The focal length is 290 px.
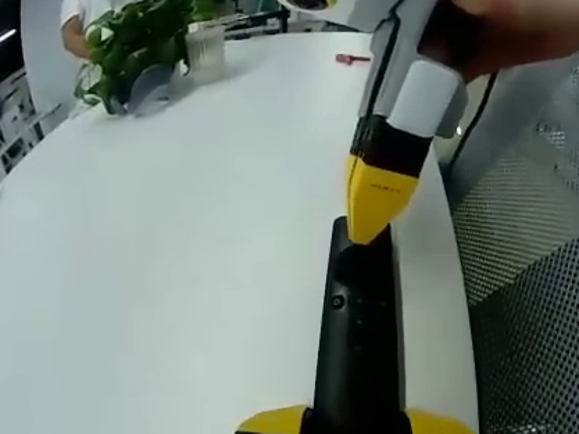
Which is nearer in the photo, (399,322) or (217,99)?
(399,322)

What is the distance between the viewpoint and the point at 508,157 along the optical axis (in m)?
0.177

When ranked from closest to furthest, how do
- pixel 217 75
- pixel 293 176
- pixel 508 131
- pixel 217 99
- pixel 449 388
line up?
pixel 449 388 < pixel 508 131 < pixel 293 176 < pixel 217 99 < pixel 217 75

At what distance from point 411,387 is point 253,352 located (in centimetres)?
8.3

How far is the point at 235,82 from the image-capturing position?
1.822 ft

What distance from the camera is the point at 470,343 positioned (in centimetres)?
12.5

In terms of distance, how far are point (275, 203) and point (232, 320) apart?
4.08 inches

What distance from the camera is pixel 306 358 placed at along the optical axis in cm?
13.6

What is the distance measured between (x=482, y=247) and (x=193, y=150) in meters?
0.311

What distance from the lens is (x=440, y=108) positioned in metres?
0.101

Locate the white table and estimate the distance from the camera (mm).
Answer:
(149, 296), 180 mm

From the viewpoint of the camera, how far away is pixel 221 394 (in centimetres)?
12.7

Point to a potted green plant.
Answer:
(146, 39)

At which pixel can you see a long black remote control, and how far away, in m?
(357,351), 0.125 m

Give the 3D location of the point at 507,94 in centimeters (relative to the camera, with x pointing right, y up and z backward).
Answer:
(16.8, 11.2, -17.9)

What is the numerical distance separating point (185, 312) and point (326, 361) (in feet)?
0.304

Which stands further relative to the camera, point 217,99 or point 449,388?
point 217,99

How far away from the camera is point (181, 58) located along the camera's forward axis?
0.545 metres

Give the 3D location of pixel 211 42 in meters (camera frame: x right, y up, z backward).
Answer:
(-0.185, 0.372, -0.532)

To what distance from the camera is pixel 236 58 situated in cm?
79.9
